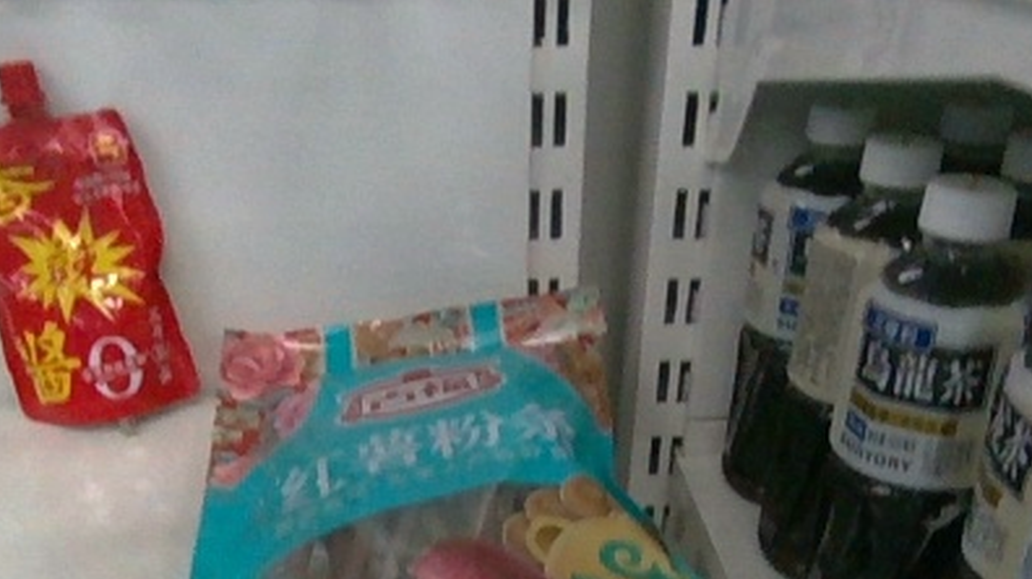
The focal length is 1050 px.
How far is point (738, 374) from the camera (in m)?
0.56
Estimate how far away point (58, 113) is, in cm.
48.7
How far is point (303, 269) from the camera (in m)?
0.54
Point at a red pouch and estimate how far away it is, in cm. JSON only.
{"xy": [50, 191], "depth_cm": 49.5}
